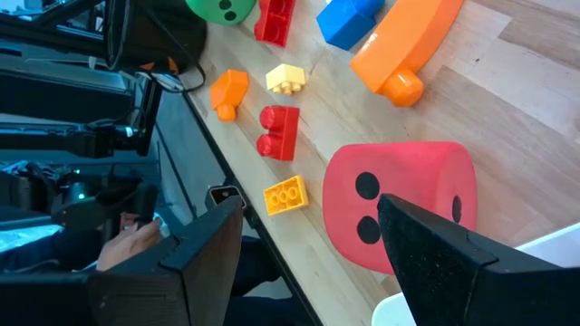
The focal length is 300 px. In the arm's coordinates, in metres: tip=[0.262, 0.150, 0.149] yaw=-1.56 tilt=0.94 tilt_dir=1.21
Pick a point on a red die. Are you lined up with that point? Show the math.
Red die: pixel (413, 176)
Going straight down, the gripper lands at: (432, 189)
Error right in the picture: about -0.008 m
Error up in the picture: about 0.008 m
Picture right, in the arm's axes = (cos(yaw), sin(yaw)) = (cos(-1.56), sin(-1.56)) = (0.011, -1.000)
Picture up, in the arm's axes = (-sin(yaw), cos(yaw)) = (1.000, 0.011)
Move = error right * picture right + error up * picture up = -0.008 * (0.011, -1.000) + 0.008 * (1.000, 0.011) = (0.008, 0.008) m
New position = tip + move = (0.262, 0.150) + (0.008, 0.008) = (0.270, 0.158) m
Length of the move = sqrt(0.008^2 + 0.008^2) = 0.011 m
Lined up (within 0.02 m)? 0.011 < 0.02, so yes
